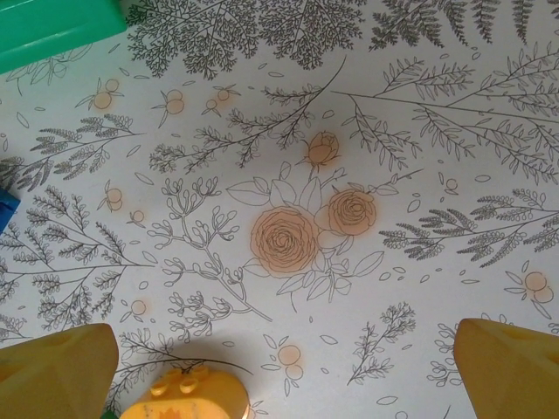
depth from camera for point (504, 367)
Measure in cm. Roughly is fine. 7 centimeters
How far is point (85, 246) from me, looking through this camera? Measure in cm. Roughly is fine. 21 centimeters
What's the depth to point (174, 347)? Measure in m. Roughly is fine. 0.20 meters
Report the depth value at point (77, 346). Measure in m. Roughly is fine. 0.08 meters
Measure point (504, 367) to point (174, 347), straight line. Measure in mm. 176 millimeters
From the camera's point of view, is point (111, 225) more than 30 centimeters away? No
